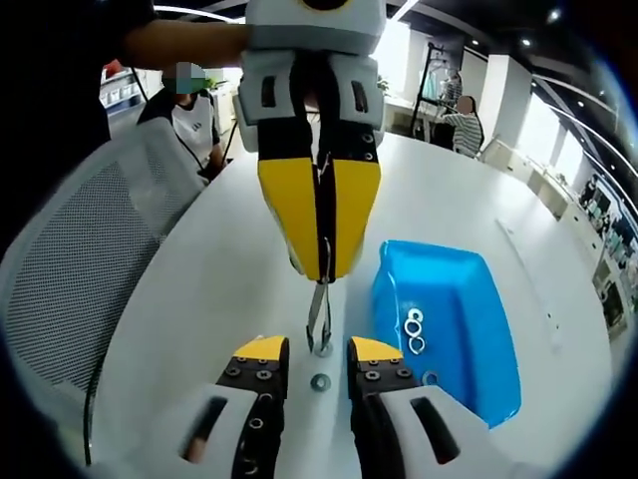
Estimate how far the surface at (232, 267) lies from the blue rectangular plastic container located at (454, 280) in the physical scene.
A) 0.242 metres
B) 0.157 metres
A
Depth of the blue rectangular plastic container located at (454, 280) from the viewer?
A) 0.199 metres
B) 0.093 metres
C) 0.136 metres
A
Need the closer of the surface at (431, 370) and the surface at (157, 154) to the camera.
A) the surface at (431, 370)
B) the surface at (157, 154)
A
The surface at (232, 267) is it farther from camera than the surface at (207, 108)?
A) Yes
B) No
B
Tell me: the surface at (198, 119) or the surface at (425, 377), which is nearer the camera?
A) the surface at (425, 377)
B) the surface at (198, 119)
A
